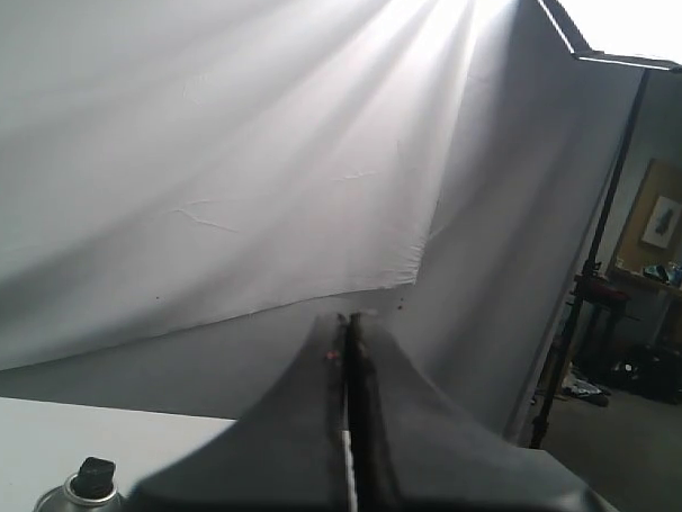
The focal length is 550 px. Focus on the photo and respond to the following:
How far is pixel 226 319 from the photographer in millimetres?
1035

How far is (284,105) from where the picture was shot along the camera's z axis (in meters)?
0.960

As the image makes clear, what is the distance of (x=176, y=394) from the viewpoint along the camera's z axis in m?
1.041

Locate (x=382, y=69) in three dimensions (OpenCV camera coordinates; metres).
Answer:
(0.077, -0.348, 1.018)

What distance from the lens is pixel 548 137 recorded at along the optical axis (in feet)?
3.987

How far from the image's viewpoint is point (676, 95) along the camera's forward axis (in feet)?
10.626

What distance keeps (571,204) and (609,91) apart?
26.9cm

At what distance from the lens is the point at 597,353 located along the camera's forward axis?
12.394ft

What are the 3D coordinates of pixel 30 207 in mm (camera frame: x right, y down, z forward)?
(-467, -74, 843)

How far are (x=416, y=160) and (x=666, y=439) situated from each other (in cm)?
338.6

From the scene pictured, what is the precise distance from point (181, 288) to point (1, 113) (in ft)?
1.252

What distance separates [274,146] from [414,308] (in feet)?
1.558

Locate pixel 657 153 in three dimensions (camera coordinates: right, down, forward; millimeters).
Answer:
(1896, -615, 3312)

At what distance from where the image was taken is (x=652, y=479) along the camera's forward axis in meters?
2.881

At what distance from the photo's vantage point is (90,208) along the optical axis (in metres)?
0.877

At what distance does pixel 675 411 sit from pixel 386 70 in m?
4.365

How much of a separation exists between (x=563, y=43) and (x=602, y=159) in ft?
0.973

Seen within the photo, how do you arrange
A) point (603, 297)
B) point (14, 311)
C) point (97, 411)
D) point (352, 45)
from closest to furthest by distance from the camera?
point (97, 411) → point (14, 311) → point (352, 45) → point (603, 297)

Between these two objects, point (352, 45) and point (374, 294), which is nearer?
point (352, 45)

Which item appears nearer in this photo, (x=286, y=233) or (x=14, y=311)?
(x=14, y=311)

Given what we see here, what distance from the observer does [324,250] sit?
107.7 centimetres

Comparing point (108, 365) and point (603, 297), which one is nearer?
point (108, 365)

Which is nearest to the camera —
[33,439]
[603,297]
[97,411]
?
[33,439]
